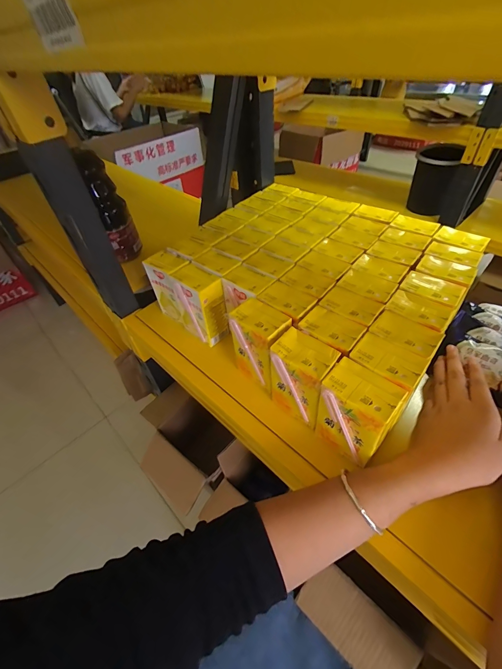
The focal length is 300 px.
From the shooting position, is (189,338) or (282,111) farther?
(282,111)

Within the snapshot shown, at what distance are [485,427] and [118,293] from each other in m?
0.522

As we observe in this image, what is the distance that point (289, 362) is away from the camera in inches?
11.79

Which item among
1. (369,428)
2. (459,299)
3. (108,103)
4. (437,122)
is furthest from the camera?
(108,103)

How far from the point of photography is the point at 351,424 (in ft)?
0.930

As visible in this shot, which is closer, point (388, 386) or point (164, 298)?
point (388, 386)

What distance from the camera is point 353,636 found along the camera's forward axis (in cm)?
39.0

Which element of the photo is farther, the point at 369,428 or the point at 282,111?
the point at 282,111

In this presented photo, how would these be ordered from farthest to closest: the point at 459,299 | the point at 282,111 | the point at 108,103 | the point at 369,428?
the point at 108,103, the point at 282,111, the point at 459,299, the point at 369,428

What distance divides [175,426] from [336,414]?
1.432 feet

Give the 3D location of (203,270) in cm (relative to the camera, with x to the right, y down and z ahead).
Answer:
(-6.6, -9.0, 41.7)

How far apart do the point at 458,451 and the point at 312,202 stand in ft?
1.469

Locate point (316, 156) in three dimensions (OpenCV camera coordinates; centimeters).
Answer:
(52.2, -141.6, 235.3)

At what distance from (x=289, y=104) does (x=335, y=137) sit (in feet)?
3.296

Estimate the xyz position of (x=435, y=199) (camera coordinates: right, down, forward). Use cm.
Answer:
(80.0, -58.8, 128.8)

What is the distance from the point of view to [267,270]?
40.6 cm

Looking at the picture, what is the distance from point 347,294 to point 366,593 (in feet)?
1.310

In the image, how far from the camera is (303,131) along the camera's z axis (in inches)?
88.35

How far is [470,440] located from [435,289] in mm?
170

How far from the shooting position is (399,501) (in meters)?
0.257

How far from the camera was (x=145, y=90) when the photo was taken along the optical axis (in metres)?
1.947

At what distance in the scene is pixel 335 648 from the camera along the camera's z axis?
394mm

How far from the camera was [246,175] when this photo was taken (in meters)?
0.629
